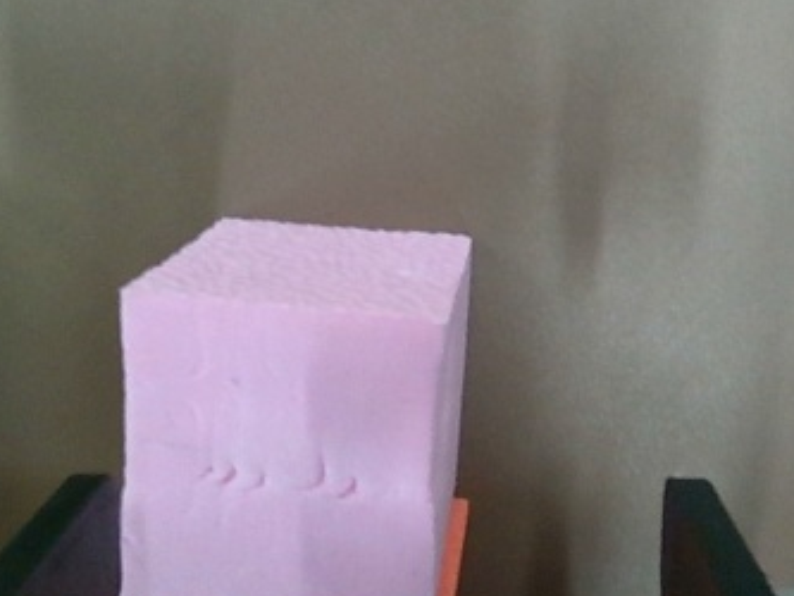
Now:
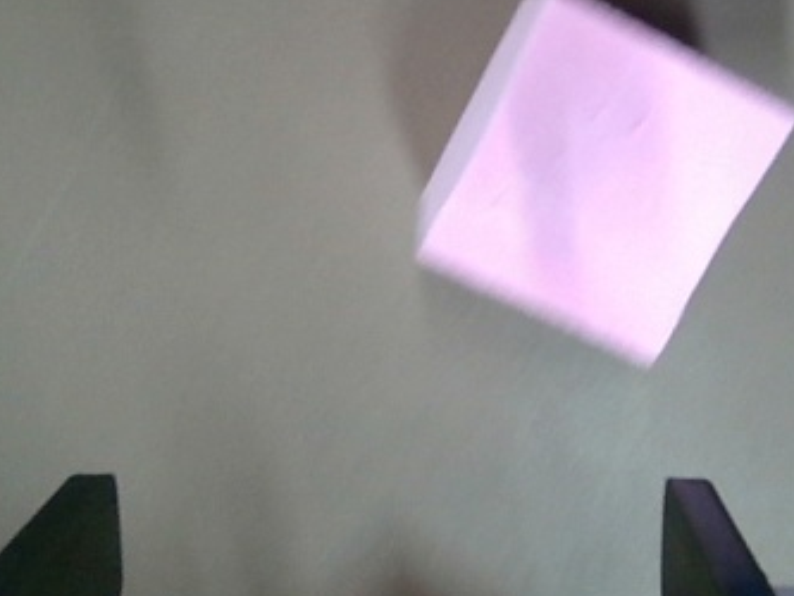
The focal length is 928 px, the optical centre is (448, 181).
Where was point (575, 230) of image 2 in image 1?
out of view
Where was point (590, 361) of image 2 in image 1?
out of view
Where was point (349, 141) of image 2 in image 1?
out of view
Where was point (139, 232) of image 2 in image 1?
out of view
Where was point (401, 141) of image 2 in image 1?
out of view
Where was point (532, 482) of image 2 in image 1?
out of view
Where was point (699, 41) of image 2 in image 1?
out of view
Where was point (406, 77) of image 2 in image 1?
out of view
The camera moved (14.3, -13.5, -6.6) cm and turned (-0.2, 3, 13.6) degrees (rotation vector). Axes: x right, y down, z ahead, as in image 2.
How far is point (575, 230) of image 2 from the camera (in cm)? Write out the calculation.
Match in image 1: out of view, so can't triangulate
Estimated depth ≈ 19.9 cm
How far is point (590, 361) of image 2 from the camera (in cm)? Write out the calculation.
Match in image 1: out of view, so can't triangulate
Estimated depth ≈ 26.7 cm
